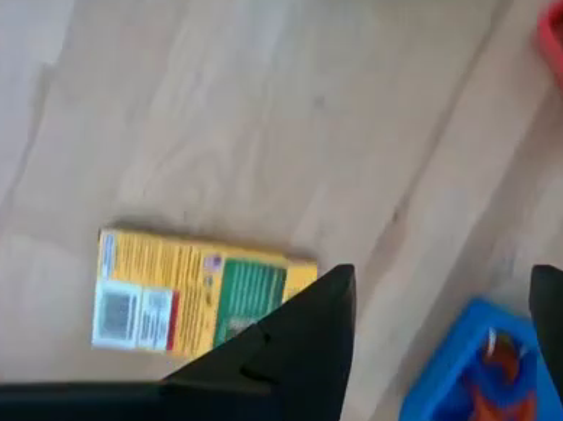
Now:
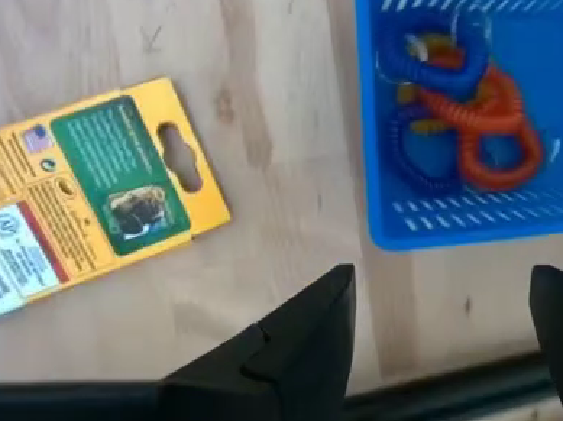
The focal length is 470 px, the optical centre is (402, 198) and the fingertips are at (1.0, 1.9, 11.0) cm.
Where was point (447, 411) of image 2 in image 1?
out of view
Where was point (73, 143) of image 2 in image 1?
[232, 277]
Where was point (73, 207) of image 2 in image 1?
[205, 312]
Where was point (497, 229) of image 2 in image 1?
out of view
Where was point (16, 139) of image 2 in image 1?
[200, 256]
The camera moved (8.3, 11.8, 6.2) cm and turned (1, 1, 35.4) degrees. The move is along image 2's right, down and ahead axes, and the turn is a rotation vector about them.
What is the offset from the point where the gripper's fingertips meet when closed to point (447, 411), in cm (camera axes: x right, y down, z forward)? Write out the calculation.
Match in image 1: out of view, so can't triangulate
Depth by eye ≈ 25.8 cm
Right of the camera = (x − centre x) × depth ÷ focal length = (447 − 402) × 25.8 ÷ 470 = 2.5 cm
Down from the camera = (y − centre y) × depth ÷ focal length = (411 − 198) × 25.8 ÷ 470 = 11.7 cm
Offset = (right, down, depth) − fingertips = (2.5, 11.7, 25.8) − (1.0, 1.9, 11.0) = (1.5, 9.8, 14.8) cm
Would the fingertips close on that exact spot? no
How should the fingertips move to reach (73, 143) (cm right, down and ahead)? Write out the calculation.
Match in image 1: (232, 277)
Lens distortion: small
Corrected for the turn = (232, 277) rotated by (-1, -1, -35.4) degrees = (303, 373)
Shift in x = 303 − 73 = 230 px
Pixels from centre = 303 − 402 = -99 px
Depth = (focal length × move right − pixels from centre × move ahead) ÷ shift = (470 × 8.3 − (-99) × 6.2) ÷ 230 = (3901 − (-613.8)) ÷ 230 = 4514.8 ÷ 230 = 19.6 cm
Right of the camera ≈ -13.9 cm
Down from the camera ≈ -2.3 cm
Offset = (right, down, depth) − fingertips = (-13.9, -2.3, 19.6) − (1.0, 1.9, 11.0) = (-14.9, -4.2, 8.6) cm
Would the fingertips close on that exact spot? no
